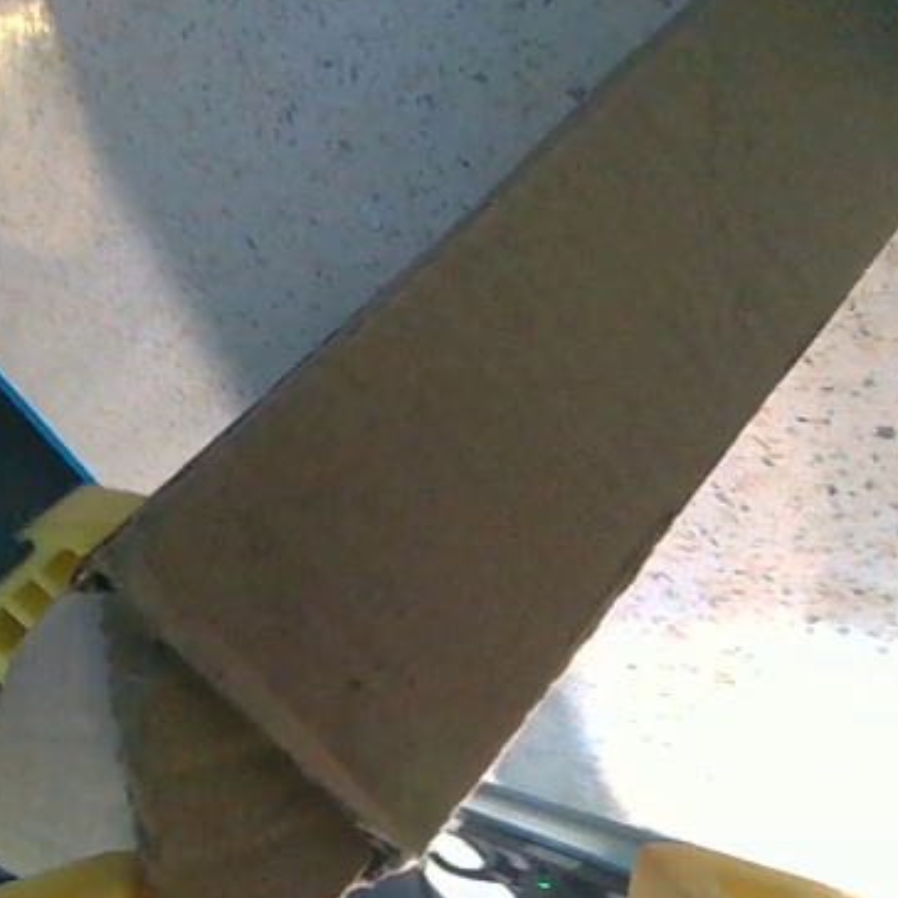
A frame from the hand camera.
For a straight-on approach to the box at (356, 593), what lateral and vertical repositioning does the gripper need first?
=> 4 millimeters to the left / 28 millimeters up
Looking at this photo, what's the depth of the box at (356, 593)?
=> roughly 89 millimeters
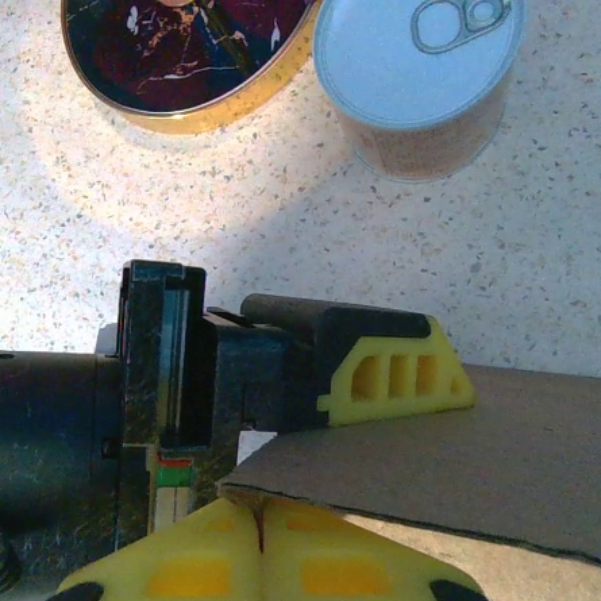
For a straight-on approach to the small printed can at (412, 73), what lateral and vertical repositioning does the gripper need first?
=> 55 millimeters to the right / 71 millimeters up
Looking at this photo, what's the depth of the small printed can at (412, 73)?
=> roughly 192 millimeters
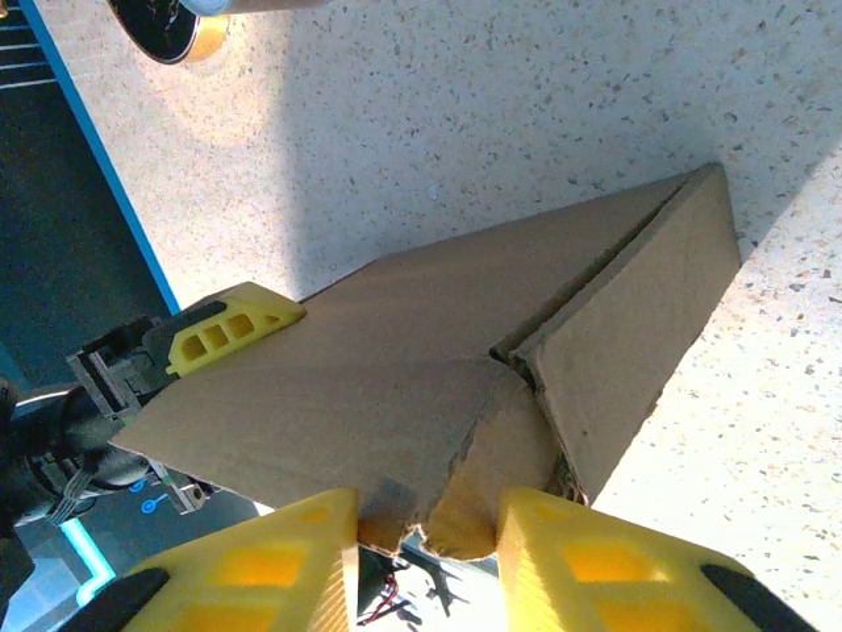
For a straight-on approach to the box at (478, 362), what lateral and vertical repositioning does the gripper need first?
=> 10 millimeters to the right / 14 millimeters up
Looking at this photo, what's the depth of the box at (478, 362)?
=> roughly 112 millimeters
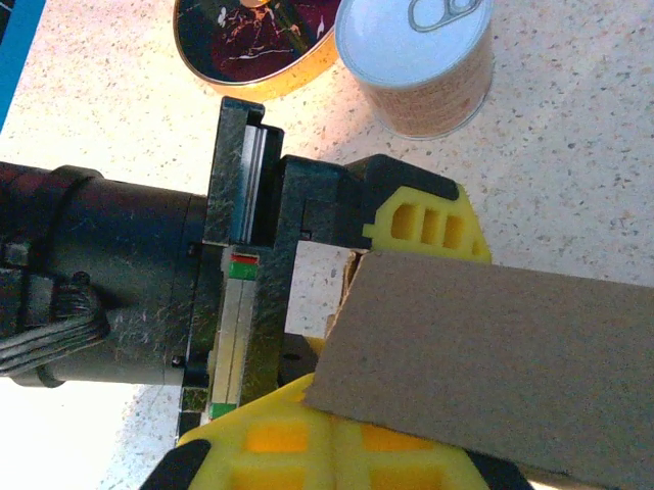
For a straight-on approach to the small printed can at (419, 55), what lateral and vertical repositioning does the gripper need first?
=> 40 millimeters to the right / 71 millimeters up
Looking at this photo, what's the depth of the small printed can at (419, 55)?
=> roughly 184 millimeters
